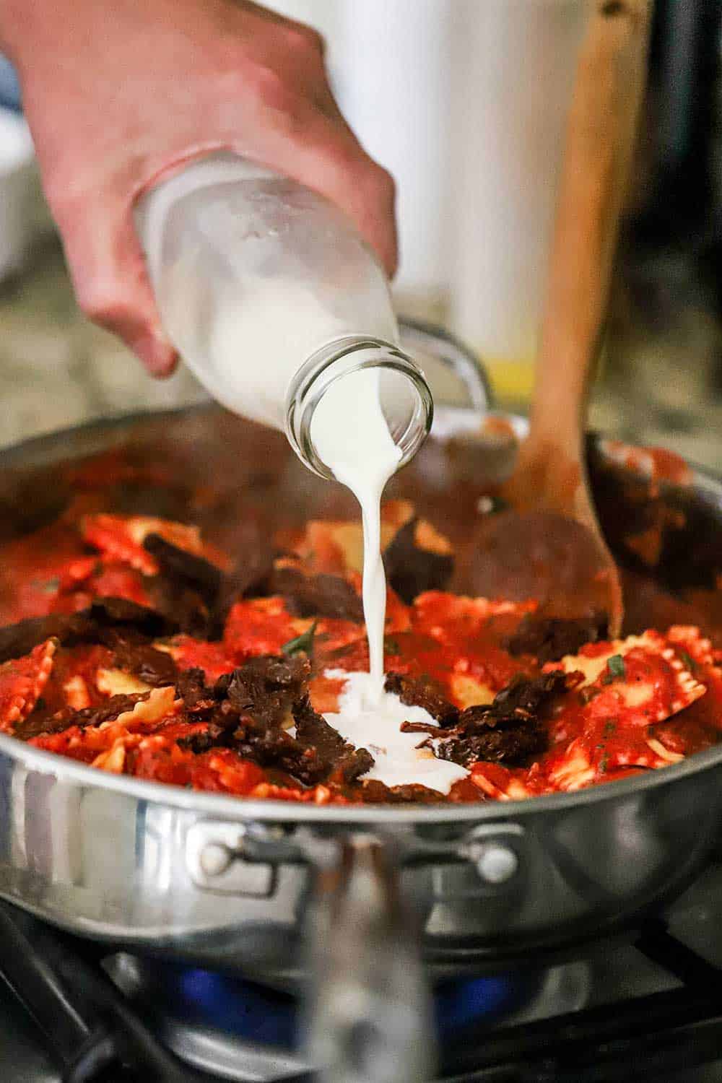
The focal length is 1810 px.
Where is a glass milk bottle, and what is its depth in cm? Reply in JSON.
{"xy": [279, 307], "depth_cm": 54.8}
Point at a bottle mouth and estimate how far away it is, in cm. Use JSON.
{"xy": [393, 394], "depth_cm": 55.4}
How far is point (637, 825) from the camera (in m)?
0.45
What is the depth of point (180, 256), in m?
0.59
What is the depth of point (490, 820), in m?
0.43
